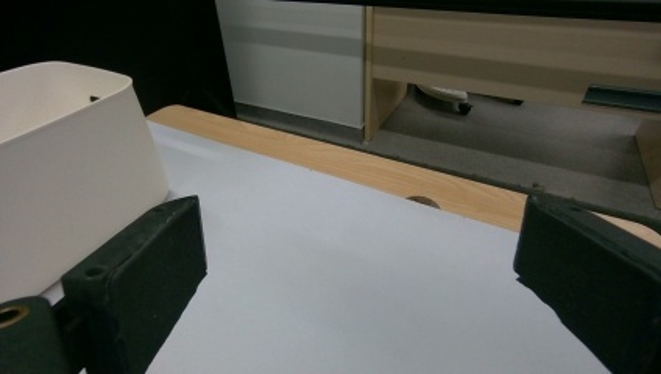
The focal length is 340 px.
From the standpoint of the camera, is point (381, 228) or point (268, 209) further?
point (268, 209)

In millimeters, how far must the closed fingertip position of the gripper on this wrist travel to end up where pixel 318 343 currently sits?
199

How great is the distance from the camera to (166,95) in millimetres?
1342

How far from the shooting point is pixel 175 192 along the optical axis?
0.432 m

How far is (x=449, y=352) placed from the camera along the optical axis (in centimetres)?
25.9

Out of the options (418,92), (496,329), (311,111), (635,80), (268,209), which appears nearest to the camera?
(496,329)

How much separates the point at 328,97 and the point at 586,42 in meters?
0.977

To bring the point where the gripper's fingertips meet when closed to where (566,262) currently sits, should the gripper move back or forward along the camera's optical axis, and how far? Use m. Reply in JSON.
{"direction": "back", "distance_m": 0.040}

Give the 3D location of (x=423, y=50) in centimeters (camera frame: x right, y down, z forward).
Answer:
(35.9, -52.4, 130.1)

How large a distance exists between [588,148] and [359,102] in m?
1.075

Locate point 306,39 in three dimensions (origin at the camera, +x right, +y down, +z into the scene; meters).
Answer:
(-0.102, -0.637, 1.467)

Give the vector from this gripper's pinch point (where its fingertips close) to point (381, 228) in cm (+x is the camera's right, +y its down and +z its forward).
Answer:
(4.6, 3.8, 25.3)

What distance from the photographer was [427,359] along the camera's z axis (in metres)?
0.257

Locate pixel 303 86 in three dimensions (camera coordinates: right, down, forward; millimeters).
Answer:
(-127, -477, 1616)

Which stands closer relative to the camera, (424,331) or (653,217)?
(424,331)

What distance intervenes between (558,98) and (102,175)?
1.355 meters

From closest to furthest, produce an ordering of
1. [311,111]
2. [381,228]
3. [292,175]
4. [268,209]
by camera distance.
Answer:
[381,228] → [268,209] → [292,175] → [311,111]

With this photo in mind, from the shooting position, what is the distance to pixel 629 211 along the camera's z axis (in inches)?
48.38

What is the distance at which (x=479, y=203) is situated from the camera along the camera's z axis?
41.5 centimetres

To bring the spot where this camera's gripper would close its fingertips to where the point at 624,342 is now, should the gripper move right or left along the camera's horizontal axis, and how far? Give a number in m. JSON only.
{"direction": "right", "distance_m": 0.046}

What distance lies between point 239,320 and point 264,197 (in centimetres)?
16.3

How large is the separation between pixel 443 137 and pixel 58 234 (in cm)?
161.3

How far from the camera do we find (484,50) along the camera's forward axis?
1.198 meters

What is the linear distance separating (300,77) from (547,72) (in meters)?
0.997

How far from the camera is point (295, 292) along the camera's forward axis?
30.9 cm

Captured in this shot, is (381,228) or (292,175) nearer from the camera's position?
(381,228)

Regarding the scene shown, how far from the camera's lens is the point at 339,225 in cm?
37.3
